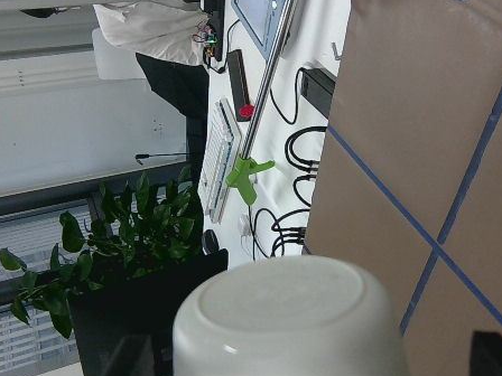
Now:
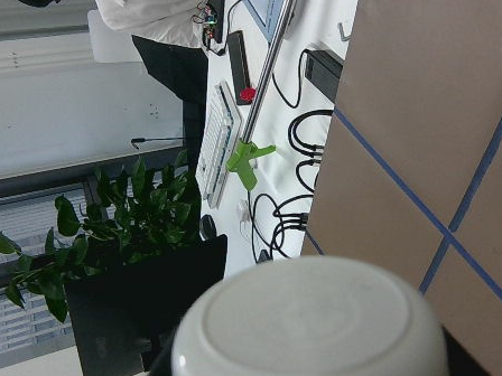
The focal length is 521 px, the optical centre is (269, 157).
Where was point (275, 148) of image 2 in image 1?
[273, 163]
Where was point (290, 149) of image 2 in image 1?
[288, 164]
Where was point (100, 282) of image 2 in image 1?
[103, 297]
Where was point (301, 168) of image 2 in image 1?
[299, 183]
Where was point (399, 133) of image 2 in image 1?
[388, 149]
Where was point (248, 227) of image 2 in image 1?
[249, 241]
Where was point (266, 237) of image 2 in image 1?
[266, 251]
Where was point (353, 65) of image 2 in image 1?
[344, 84]
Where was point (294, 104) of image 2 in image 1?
[291, 121]
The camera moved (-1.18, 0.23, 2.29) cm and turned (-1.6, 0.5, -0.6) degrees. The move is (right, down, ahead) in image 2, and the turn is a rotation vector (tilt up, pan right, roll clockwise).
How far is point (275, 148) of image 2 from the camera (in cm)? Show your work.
In image 1: (273, 163)
Lens distortion: small
Without the rotation = (273, 163) rotated by (1.6, -0.5, 0.6) degrees = (268, 148)
Disparity in x = 268 - 275 = -7 px, too small to triangulate
Estimated depth ≈ 106.6 cm
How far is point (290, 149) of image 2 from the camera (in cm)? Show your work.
In image 1: (288, 164)
Lens distortion: small
Without the rotation = (288, 164) rotated by (1.6, -0.5, 0.6) degrees = (283, 150)
Disparity in x = 283 - 290 = -7 px, too small to triangulate
Estimated depth ≈ 101.3 cm
